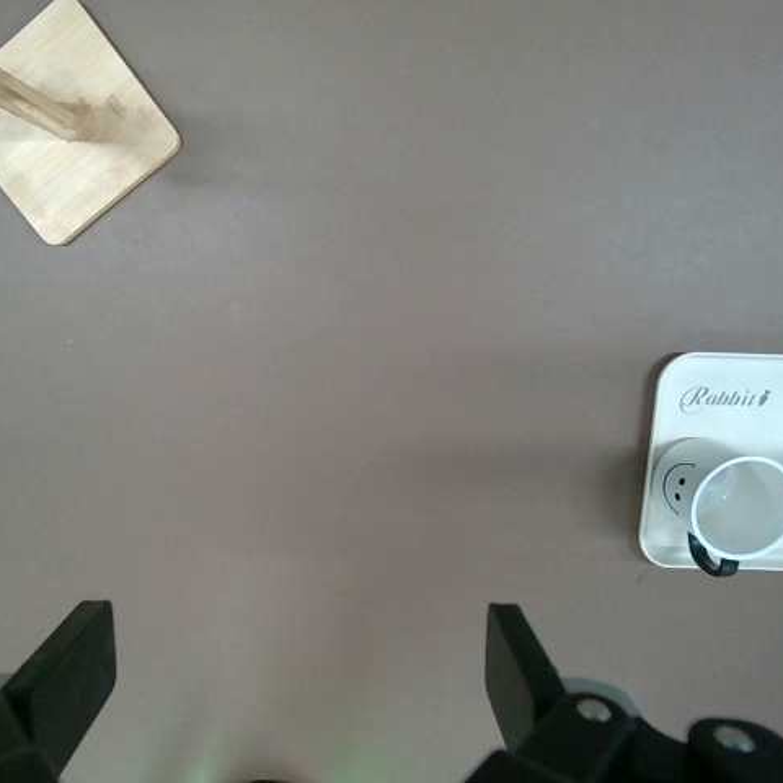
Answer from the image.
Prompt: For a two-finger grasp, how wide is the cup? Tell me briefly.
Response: The real width of the cup is roughly 9.9 centimetres.

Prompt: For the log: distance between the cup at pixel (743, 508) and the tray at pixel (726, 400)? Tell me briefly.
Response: From the cup to the tray it is 10.5 centimetres.

